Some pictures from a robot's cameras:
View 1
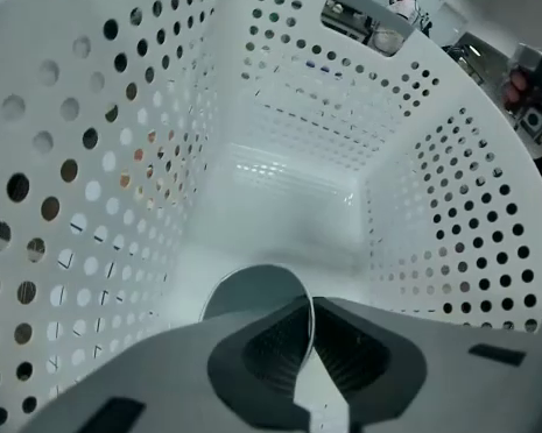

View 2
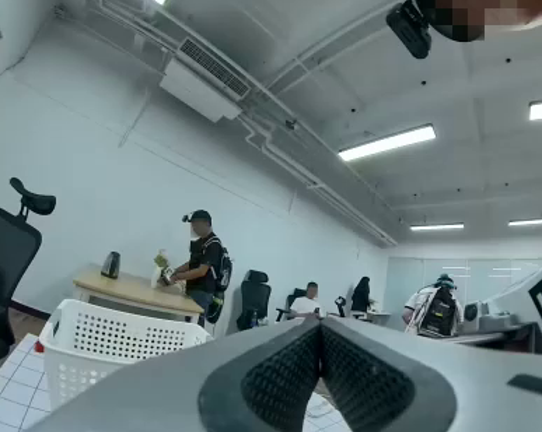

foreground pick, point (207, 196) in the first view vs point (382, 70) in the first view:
Point (382, 70) in the first view.
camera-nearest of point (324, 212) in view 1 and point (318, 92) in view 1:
Point (318, 92) in view 1.
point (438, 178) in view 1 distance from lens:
12.6 centimetres.
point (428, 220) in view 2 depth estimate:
465.7 centimetres.
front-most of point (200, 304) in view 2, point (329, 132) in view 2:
Point (200, 304) in view 2.
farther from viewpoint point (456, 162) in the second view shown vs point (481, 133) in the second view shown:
Point (456, 162) in the second view shown.
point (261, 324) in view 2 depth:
280.6 centimetres.
